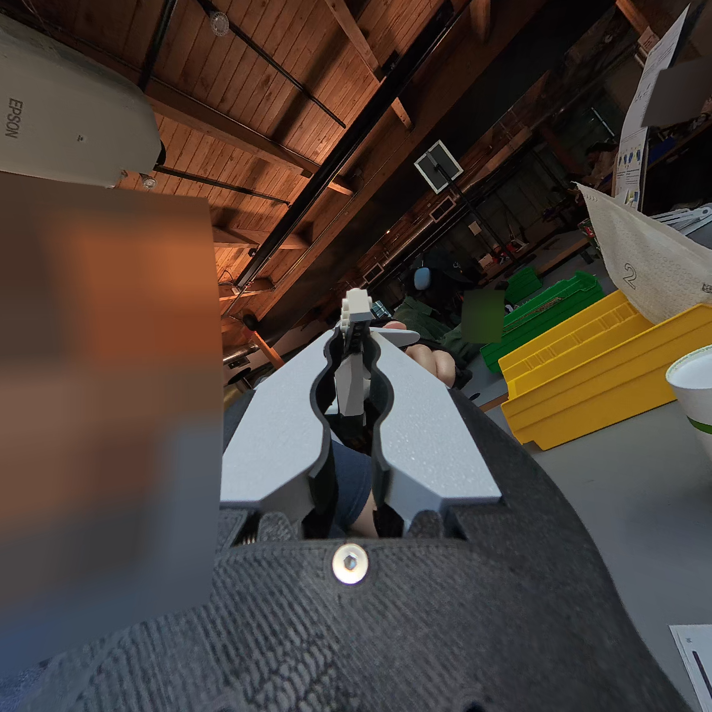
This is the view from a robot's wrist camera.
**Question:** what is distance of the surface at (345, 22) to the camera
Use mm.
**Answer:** approximately 2404mm

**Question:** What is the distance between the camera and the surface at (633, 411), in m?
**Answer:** approximately 0.396m

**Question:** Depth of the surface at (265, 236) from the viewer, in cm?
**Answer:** approximately 474.2cm

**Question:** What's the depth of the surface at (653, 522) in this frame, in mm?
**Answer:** approximately 278mm

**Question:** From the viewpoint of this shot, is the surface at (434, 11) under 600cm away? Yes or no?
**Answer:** yes

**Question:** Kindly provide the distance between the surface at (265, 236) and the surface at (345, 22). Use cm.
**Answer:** approximately 281.3cm

